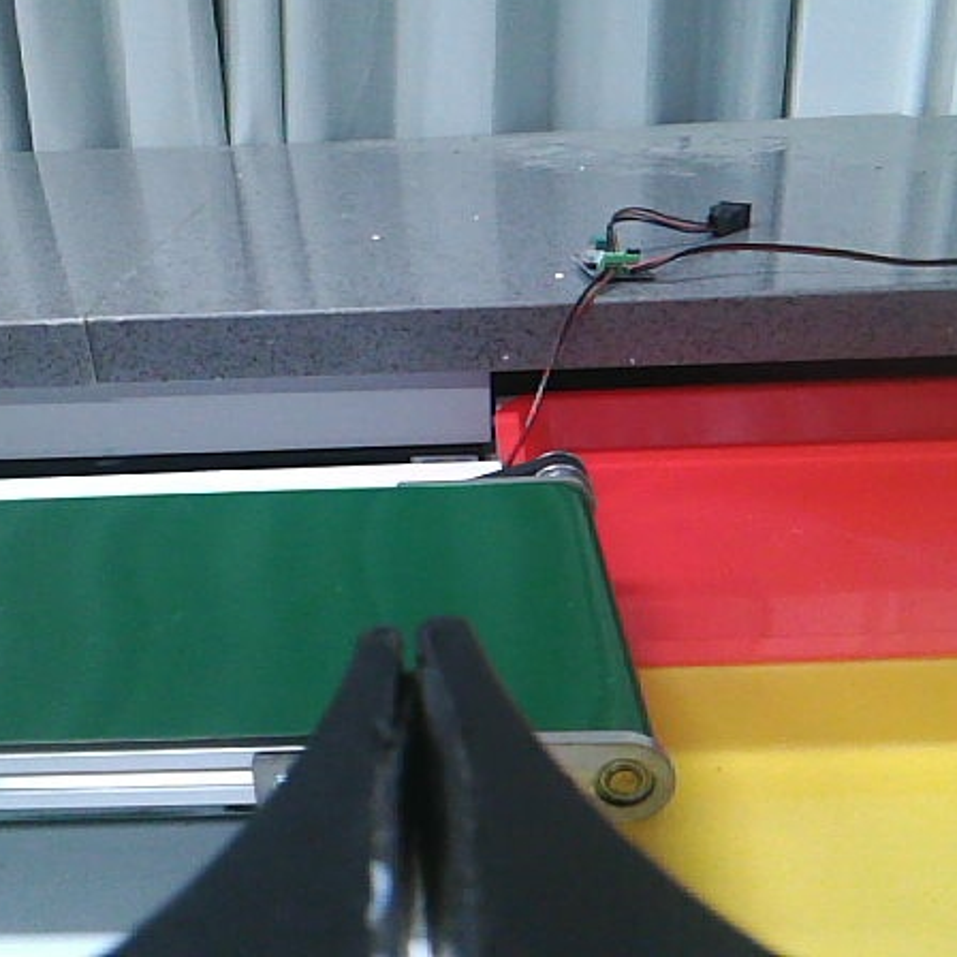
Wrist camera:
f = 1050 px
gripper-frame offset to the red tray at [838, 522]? 0.204 m to the right / 0.155 m down / 0.365 m forward
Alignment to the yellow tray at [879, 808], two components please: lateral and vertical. 0.150 m to the right / 0.169 m down
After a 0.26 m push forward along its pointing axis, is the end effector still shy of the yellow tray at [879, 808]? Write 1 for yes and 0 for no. 0
